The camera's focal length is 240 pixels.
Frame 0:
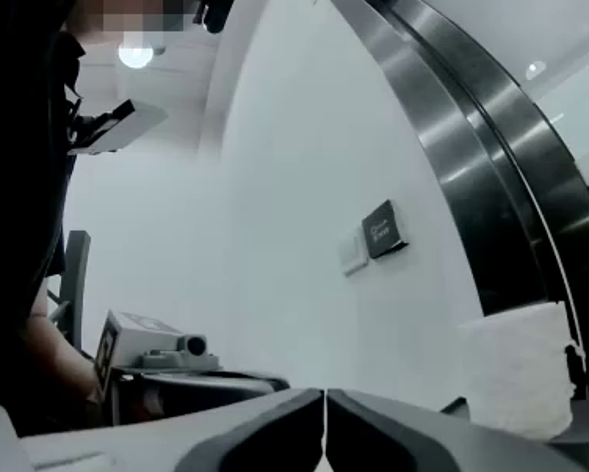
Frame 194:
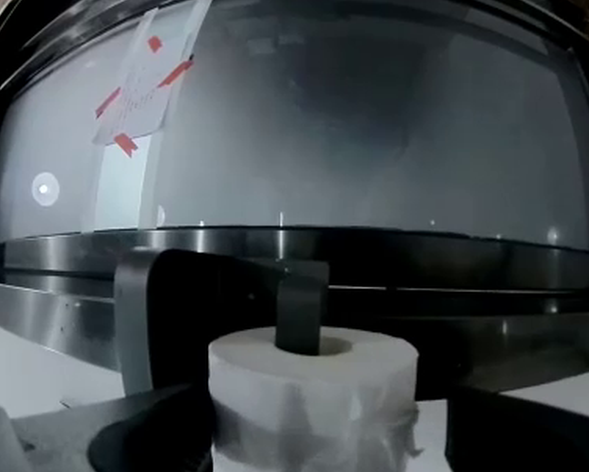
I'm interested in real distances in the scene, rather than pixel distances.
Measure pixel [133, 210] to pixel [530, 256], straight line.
2.7 ft
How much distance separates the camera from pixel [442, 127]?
1.3 ft
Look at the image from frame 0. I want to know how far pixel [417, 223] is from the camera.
1.3 ft
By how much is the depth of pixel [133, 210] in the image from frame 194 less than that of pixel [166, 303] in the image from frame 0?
6.0 ft
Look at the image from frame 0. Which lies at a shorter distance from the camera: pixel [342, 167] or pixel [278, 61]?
Pixel [342, 167]
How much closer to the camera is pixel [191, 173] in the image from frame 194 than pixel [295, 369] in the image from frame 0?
0.9 ft
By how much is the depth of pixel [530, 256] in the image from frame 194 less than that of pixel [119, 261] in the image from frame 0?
6.7 ft
